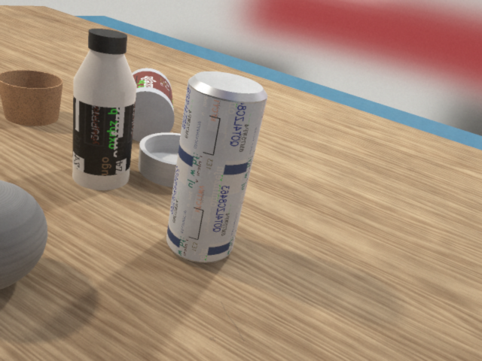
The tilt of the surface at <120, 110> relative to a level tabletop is 90 deg.
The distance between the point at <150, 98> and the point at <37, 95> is 12 cm.
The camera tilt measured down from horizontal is 27 deg.
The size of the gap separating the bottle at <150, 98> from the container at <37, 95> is 7 cm.
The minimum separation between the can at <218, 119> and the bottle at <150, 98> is 16 cm.
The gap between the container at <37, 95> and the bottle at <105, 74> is 10 cm.
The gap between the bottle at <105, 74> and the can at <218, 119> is 8 cm.
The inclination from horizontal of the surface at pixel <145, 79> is 9 deg.
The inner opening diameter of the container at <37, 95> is 6 cm.
